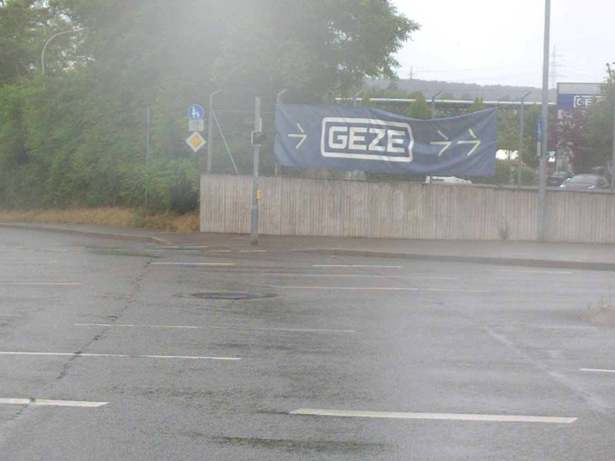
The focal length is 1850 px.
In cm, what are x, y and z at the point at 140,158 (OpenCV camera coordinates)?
(-564, -242, 6288)

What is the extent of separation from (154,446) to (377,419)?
1.70 metres

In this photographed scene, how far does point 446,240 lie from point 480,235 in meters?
0.86

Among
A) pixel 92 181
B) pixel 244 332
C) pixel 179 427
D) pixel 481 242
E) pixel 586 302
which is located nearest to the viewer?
pixel 179 427

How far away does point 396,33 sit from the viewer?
4914 centimetres

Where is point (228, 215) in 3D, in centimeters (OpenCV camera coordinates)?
(-200, -36, 4687)

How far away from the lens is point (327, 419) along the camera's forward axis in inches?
457

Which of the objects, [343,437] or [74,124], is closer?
[343,437]

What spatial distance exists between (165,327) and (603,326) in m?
4.50

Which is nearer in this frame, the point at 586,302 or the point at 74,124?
the point at 586,302

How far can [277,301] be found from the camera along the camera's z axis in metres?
22.3

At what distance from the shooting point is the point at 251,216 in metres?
46.3

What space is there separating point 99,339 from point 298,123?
28268 millimetres

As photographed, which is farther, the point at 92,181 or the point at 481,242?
the point at 92,181

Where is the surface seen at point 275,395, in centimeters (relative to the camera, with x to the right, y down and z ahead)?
(-23, 115, 1298)

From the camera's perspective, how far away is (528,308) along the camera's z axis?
21600 mm

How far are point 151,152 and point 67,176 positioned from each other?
37.2 ft

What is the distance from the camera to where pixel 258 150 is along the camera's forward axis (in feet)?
160

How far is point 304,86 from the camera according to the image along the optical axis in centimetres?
4959

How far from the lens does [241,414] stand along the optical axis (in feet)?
38.8

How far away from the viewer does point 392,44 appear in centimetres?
4962

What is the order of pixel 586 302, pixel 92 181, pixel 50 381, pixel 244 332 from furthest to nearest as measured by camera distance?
pixel 92 181
pixel 586 302
pixel 244 332
pixel 50 381

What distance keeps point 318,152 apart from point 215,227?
410cm
